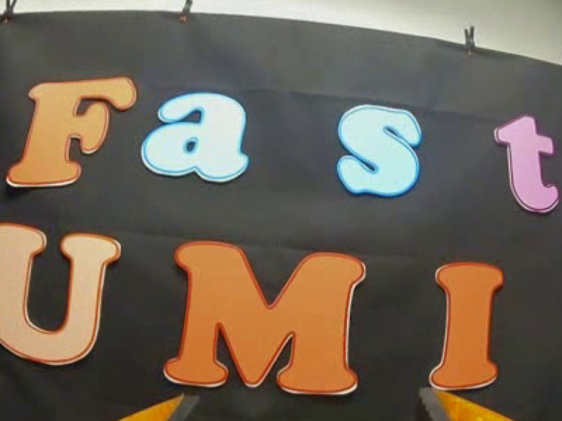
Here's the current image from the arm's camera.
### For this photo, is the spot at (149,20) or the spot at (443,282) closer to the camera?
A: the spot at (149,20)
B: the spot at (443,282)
B

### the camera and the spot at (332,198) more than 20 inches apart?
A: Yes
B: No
A

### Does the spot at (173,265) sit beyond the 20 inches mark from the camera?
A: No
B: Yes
B

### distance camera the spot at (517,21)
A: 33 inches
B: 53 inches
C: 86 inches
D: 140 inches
C

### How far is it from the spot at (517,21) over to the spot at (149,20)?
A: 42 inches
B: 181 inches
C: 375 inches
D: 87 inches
D

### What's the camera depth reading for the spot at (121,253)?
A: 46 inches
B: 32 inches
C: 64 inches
B

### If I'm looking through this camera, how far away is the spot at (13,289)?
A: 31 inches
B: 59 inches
A

